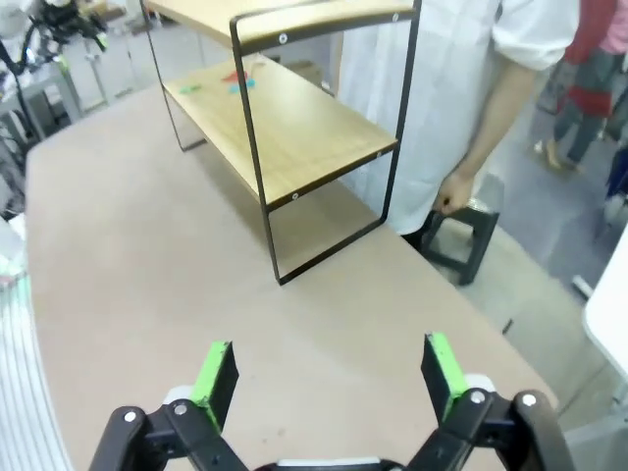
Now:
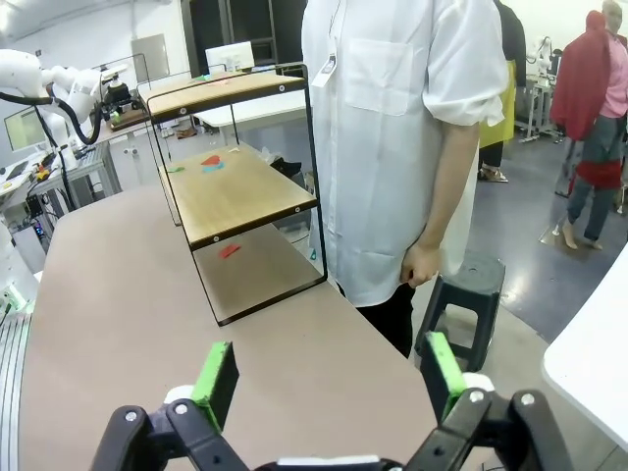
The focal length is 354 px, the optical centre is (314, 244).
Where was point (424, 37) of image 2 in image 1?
out of view
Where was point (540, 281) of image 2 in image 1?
[524, 196]
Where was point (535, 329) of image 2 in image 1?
[521, 245]
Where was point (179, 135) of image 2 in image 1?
[134, 32]
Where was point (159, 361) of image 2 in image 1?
[219, 337]
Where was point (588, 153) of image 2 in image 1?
[581, 79]
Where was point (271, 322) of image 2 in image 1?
[338, 276]
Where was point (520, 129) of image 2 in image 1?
hidden
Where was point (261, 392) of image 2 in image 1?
[351, 362]
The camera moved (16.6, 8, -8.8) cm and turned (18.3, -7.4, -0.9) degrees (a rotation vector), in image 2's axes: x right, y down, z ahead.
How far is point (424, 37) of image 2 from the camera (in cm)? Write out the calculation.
Match in image 1: out of view, so can't triangulate
Depth ~ 49.6 cm
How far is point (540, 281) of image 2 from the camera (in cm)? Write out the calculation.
Match in image 1: (524, 196)
Lens distortion: too large to triangulate
Depth ~ 166.0 cm
